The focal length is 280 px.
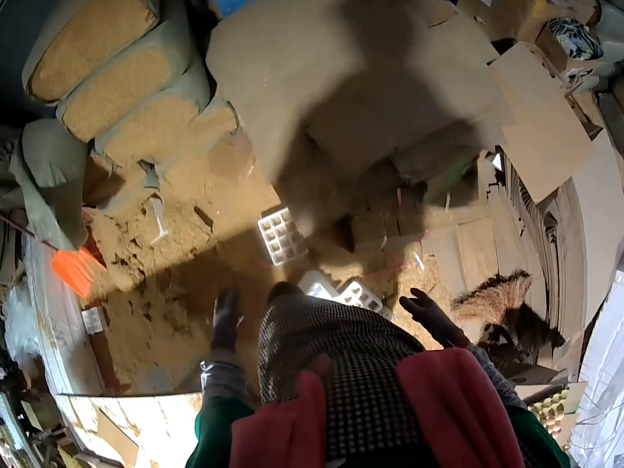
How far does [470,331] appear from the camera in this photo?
1.149 metres

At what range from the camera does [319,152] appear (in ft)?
2.701

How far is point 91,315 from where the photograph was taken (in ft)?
5.054

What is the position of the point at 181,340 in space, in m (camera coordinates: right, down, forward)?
(-0.805, 0.657, 1.467)

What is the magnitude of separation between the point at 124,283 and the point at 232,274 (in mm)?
837

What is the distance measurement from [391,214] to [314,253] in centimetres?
42.4

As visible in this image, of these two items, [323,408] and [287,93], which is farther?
[287,93]

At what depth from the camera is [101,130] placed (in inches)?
32.05

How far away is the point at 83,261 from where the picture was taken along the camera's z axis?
1.680 m

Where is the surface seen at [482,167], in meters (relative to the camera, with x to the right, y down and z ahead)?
(0.836, -0.325, 1.126)

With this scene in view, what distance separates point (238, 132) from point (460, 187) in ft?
3.544

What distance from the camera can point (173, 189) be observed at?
5.082ft

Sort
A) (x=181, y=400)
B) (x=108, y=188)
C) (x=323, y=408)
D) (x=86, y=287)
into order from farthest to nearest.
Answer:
1. (x=86, y=287)
2. (x=108, y=188)
3. (x=181, y=400)
4. (x=323, y=408)

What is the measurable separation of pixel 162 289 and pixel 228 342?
1225mm

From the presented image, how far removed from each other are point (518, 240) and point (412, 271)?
1.865 feet

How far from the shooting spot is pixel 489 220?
109.3 cm

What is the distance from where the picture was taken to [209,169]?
1431 millimetres

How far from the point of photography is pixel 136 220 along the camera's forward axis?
1.517 m

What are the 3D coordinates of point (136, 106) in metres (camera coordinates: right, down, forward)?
(-0.673, -0.497, 0.815)

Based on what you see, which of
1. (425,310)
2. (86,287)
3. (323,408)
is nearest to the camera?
(323,408)

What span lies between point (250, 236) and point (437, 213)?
3.070 feet

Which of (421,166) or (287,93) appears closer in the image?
(421,166)
